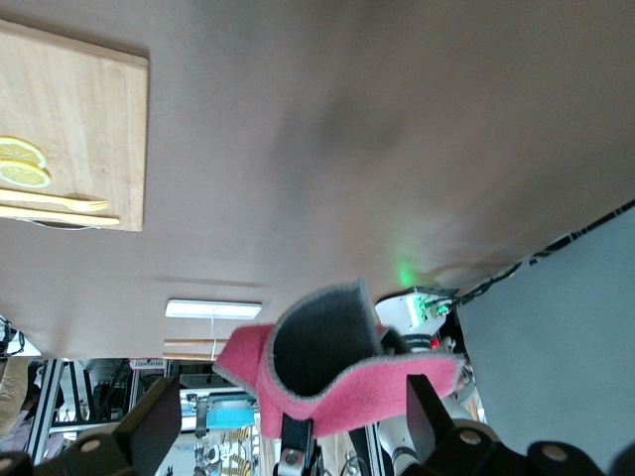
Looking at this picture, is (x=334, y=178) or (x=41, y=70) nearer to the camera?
(x=41, y=70)

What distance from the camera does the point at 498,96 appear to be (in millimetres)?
465

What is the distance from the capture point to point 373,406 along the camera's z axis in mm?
287

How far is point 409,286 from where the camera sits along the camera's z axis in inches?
39.79

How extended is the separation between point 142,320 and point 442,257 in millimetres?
809

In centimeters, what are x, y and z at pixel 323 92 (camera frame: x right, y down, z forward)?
(0.5, -16.8, 43.8)

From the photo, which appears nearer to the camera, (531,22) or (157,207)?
(531,22)

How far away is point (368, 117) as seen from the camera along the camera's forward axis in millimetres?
476

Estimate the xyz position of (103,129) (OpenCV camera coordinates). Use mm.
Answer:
(-249, -127, 439)

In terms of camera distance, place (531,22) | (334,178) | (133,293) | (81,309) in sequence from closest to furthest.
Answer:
(531,22), (334,178), (133,293), (81,309)

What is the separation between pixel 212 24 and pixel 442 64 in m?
0.243

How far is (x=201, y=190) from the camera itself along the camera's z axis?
0.573 meters

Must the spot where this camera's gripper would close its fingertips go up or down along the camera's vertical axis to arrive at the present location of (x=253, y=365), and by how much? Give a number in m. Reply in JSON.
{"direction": "down", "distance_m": 0.043}

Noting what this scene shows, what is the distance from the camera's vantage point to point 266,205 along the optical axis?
0.622 meters

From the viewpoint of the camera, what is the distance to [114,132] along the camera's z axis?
445 mm

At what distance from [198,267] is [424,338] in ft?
2.137

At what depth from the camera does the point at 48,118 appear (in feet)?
1.366

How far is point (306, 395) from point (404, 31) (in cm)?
35.3

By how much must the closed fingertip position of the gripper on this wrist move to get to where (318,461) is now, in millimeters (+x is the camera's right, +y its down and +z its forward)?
(10, 154, 204)

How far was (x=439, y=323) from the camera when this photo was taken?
3.511 feet

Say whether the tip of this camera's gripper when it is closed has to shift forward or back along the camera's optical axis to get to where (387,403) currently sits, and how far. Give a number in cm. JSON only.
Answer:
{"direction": "forward", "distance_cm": 12.4}

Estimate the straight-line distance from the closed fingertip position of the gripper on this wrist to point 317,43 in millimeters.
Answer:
339

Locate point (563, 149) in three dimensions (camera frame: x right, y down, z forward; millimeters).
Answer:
(361, -134, 565)

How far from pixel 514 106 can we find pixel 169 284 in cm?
74.2

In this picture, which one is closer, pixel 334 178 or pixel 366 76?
pixel 366 76

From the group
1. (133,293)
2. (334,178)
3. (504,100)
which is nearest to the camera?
(504,100)

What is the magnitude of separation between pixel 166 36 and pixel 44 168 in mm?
255
